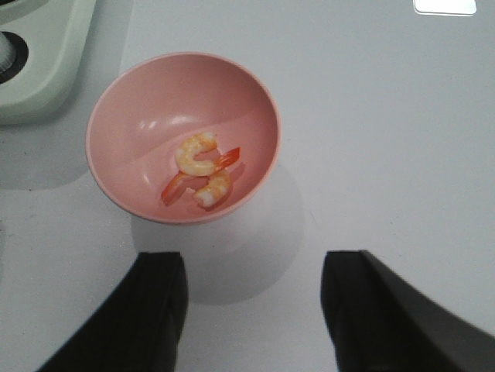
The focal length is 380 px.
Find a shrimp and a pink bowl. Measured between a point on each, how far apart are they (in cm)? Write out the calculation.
Shrimp: pixel (203, 142), depth ≈ 31.1 cm
Pink bowl: pixel (172, 97), depth ≈ 31.2 cm
Gap in the image plane ≈ 4.5 cm
Depth gap = 31.2 - 31.1 = 0.1 cm
Straight-line distance = sqrt(gap in the image plane^2 + depth gap^2) = sqrt(4.5^2 + 0.1^2) = 4.5 cm
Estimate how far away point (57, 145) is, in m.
0.33
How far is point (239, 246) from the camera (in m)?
0.30
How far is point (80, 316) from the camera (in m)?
0.28
